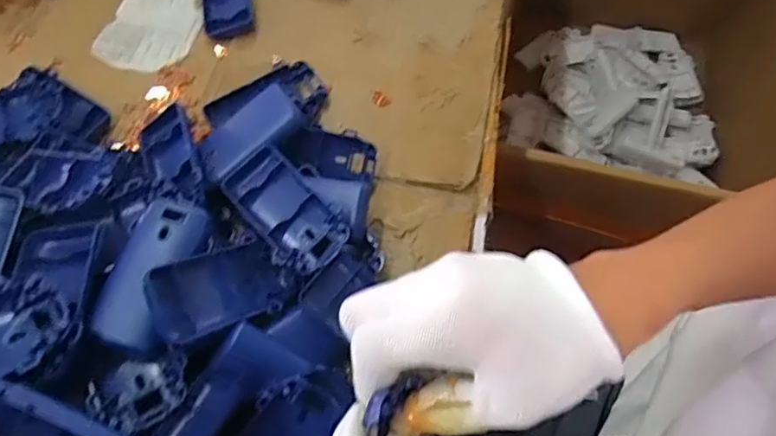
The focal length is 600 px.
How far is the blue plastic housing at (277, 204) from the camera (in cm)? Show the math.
Opposite edges: (242, 166), (332, 260)
True span ≈ 9.0 cm
Span in the image = √((332 - 242)² + (260 - 166)²) = 130 px
Depth = focal length · true span / span in the image = 600 · 9.0 / 130 = 41.5 cm
